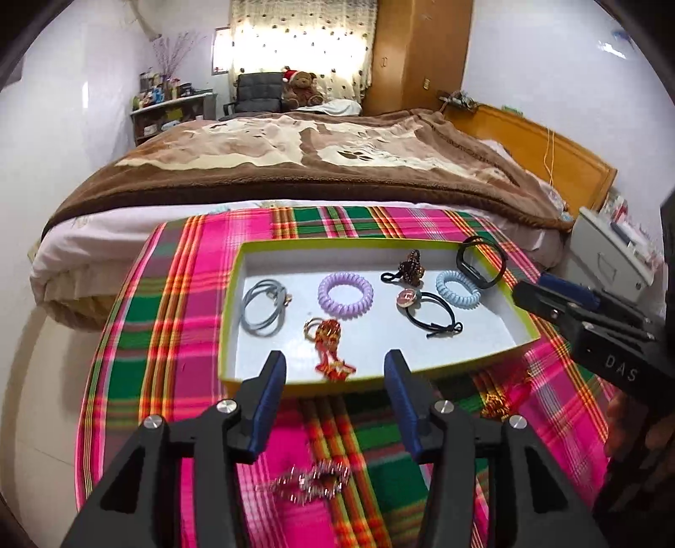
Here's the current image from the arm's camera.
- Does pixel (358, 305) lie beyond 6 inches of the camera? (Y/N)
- Y
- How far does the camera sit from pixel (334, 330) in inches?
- 8.2 inches
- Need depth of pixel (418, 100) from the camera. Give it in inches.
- 59.6 inches
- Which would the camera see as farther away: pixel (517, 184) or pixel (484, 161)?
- pixel (484, 161)
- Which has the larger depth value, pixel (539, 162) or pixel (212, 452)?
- pixel (539, 162)
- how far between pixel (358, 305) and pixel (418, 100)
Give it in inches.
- 80.5 inches
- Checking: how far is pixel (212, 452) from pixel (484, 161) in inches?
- 52.2 inches
